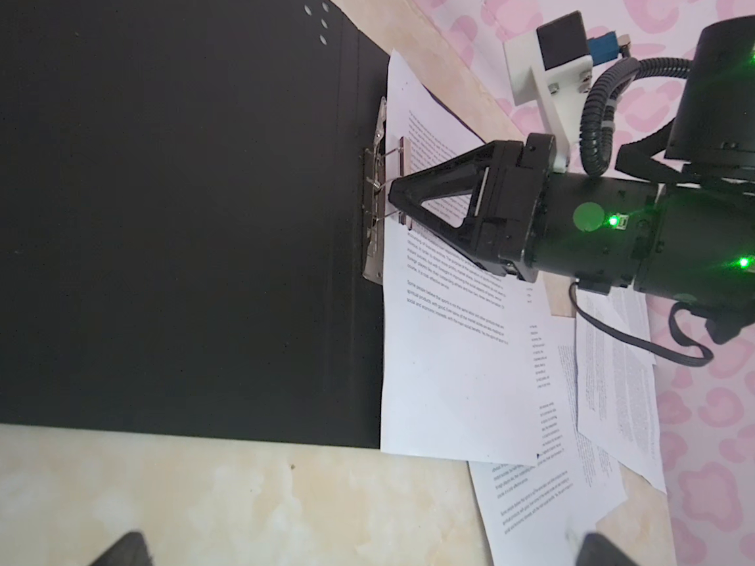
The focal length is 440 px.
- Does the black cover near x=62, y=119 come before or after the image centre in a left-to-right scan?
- Before
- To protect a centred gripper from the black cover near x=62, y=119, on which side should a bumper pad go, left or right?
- Left
